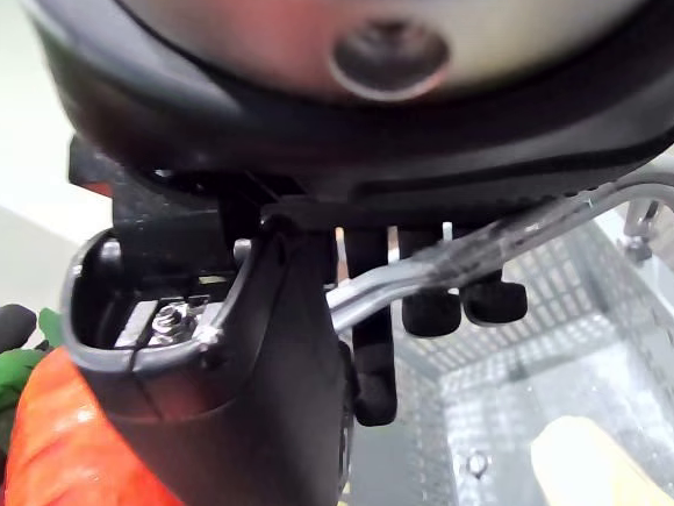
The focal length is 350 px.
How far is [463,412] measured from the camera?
38.4 centimetres

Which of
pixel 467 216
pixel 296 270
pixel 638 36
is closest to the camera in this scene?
pixel 638 36

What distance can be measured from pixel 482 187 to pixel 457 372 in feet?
1.310

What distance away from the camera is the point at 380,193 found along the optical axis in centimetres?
6.0

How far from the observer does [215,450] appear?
0.056 m

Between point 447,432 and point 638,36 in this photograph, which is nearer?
point 638,36

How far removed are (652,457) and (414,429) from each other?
0.663ft

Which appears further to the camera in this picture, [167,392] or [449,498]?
[449,498]

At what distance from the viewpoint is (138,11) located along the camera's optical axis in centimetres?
4.1

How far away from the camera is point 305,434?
0.067m

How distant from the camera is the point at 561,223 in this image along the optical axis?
97 mm

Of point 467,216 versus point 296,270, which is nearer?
point 296,270

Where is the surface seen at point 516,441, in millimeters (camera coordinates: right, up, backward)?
(175, -183, -328)

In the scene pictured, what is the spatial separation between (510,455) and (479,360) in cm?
10.1

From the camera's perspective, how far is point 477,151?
0.164 ft

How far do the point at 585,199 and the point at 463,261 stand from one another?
0.036 metres

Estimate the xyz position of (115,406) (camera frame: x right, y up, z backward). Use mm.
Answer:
(-31, -22, -50)

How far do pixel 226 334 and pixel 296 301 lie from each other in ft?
0.067

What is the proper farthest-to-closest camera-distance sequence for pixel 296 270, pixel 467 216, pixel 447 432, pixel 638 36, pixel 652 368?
1. pixel 447 432
2. pixel 652 368
3. pixel 467 216
4. pixel 296 270
5. pixel 638 36

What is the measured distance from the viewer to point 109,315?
0.057 m

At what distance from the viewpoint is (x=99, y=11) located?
4.1 centimetres

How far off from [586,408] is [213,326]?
373 mm

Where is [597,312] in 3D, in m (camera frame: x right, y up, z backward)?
(0.253, -0.058, -0.327)
